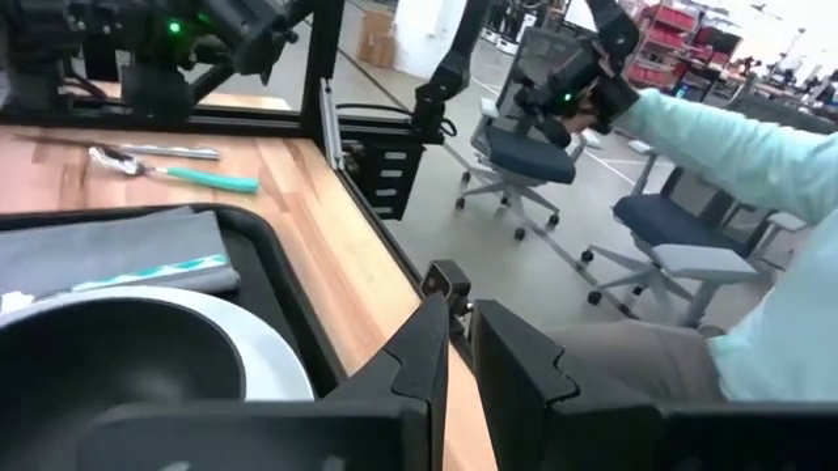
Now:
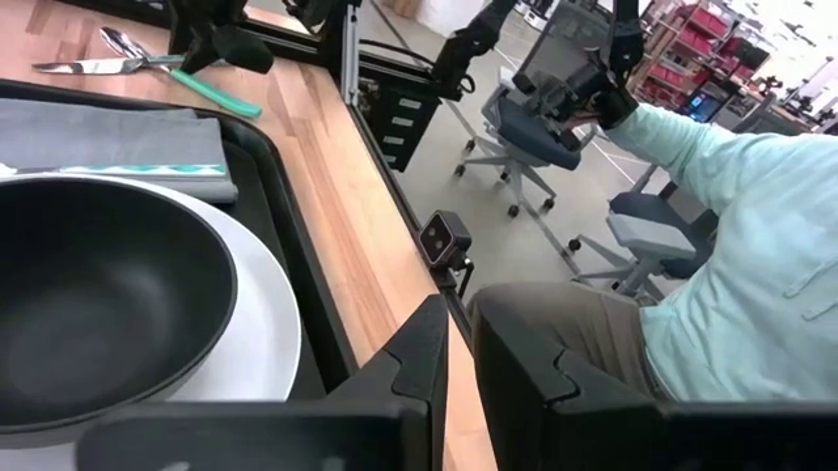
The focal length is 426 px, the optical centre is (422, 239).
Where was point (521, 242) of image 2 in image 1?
[533, 263]
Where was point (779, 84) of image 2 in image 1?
[758, 63]
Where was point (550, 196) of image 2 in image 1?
[554, 212]
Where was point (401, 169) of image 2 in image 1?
[398, 218]
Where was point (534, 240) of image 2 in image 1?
[546, 258]
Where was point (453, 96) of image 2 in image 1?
[436, 140]
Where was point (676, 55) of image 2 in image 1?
[650, 53]
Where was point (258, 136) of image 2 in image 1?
[253, 220]
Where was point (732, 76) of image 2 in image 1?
[710, 63]
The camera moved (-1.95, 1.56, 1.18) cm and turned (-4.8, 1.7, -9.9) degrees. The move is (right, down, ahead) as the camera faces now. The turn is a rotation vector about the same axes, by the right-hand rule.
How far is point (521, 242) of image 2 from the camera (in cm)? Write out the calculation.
Match in image 1: (533, 263)
Lens distortion: small
Corrected for the turn = (533, 263) rotated by (4.8, -1.7, 9.9) degrees = (517, 245)
Disparity in x = 517 - 521 = -4 px, too small to triangulate
Depth ≈ 245.9 cm
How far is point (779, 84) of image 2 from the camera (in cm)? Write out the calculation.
Match in image 1: (758, 63)
Lens distortion: small
Corrected for the turn = (758, 63) rotated by (4.8, -1.7, 9.9) degrees = (777, 86)
Disparity in x = 777 - 779 = -2 px, too small to triangulate
Depth ≈ 408.2 cm
